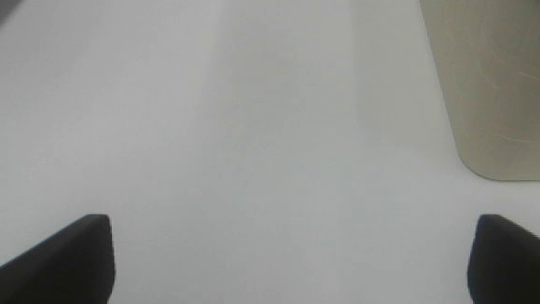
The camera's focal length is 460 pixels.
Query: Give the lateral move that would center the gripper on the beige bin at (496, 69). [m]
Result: right by 0.145 metres
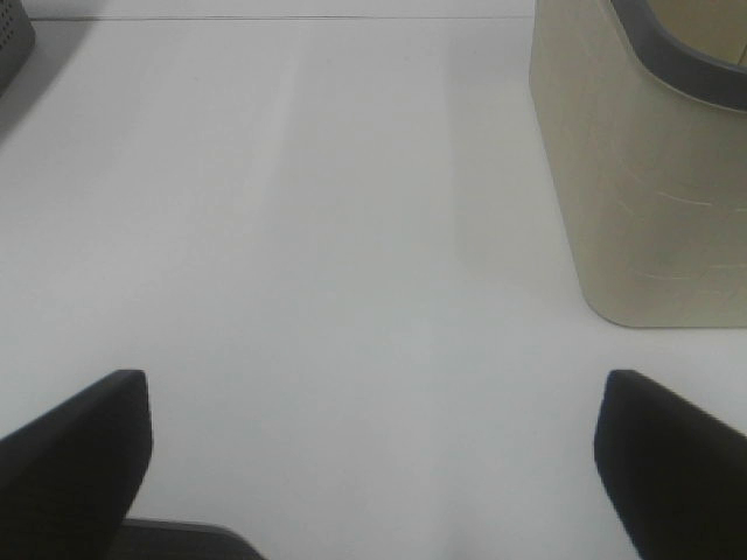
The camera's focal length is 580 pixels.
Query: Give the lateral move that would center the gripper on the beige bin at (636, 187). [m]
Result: right by 0.146 metres
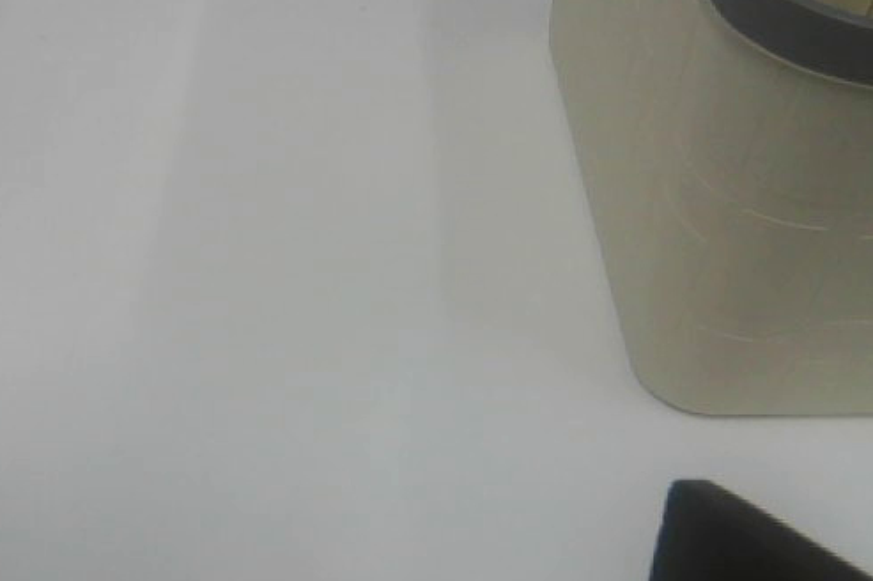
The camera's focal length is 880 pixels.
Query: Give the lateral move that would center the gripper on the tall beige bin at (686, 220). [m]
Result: right by 0.145 metres
